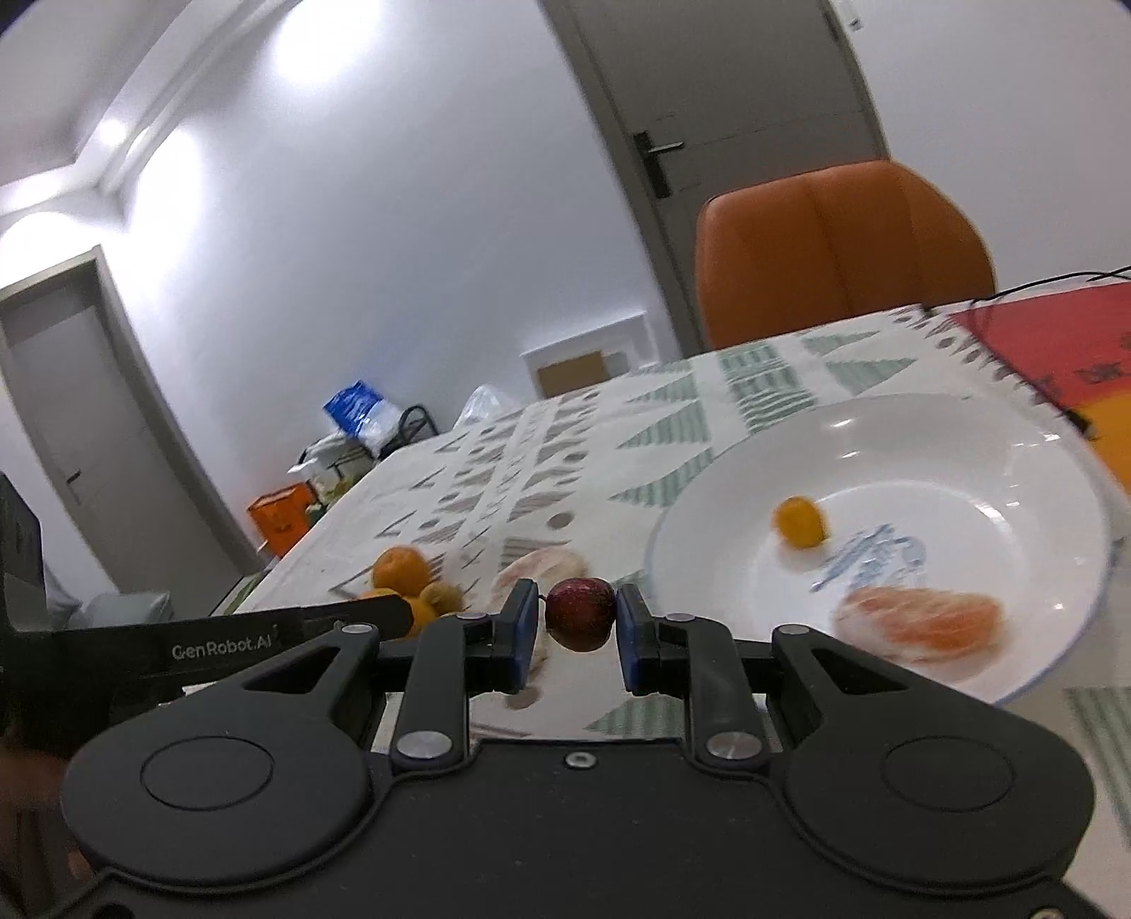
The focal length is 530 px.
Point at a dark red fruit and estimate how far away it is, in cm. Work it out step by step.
Position in the image: (579, 604)
Opposite edges: (579, 578), (579, 651)
Size in the image = 651 - 578 = 73 px
True size ~ 1.8 cm
Distance = focal length * true size / size in the image = 530 * 1.8 / 73 = 13.1 cm
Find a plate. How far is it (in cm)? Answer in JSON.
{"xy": [975, 499], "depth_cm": 20.0}
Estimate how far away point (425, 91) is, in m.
1.392
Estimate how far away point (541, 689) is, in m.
0.229
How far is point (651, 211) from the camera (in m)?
1.504
